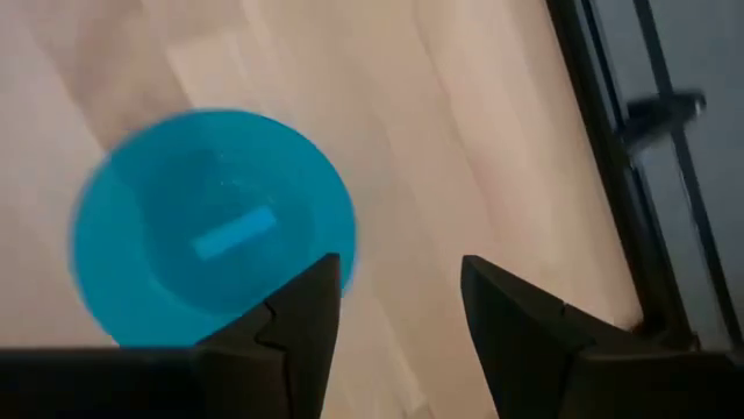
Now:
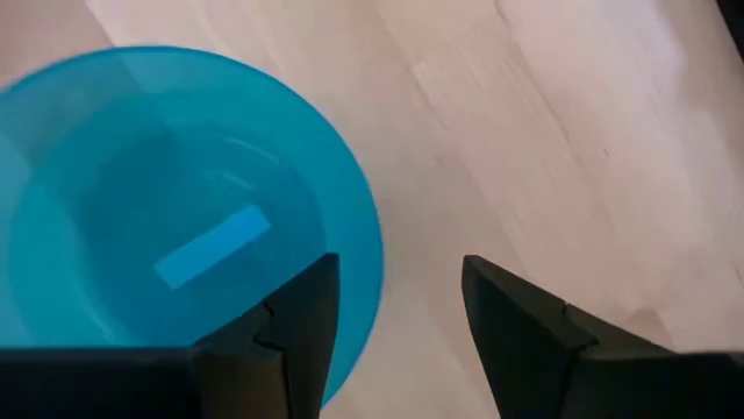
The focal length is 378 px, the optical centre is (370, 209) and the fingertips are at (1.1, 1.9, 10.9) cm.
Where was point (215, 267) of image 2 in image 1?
[235, 247]
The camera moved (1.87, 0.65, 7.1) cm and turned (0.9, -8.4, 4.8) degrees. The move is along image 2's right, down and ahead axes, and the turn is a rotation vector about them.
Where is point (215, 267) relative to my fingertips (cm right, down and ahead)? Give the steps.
Same point in image 1: (235, 247)
Lens distortion: small
Without the rotation = (235, 247) rotated by (-0.9, 8.4, -4.8) degrees = (298, 260)
Parallax in x = 298 - 215 = 83 px
Pixels from centre = 298 - 370 = -72 px
Depth = (focal length × move right - pixels from centre × move ahead) / parallax = (378 × 1.87 - (-72) × 7.1) / 83 = (706.86 - (-511.2)) / 83 = 1218.06 / 83 = 14.7 cm
Right of the camera = (x - centre x) × depth / focal length = (215 - 370) × 14.7 / 378 = -6.0 cm
Down from the camera = (y - centre y) × depth / focal length = (267 - 209) × 14.7 / 378 = 2.3 cm
From the fingertips = (right, down, depth) - fingertips = (-6.0, 2.3, 14.7) - (1.1, 1.9, 10.9) = (-7.1, 0.4, 3.8) cm
Between the fingers? no
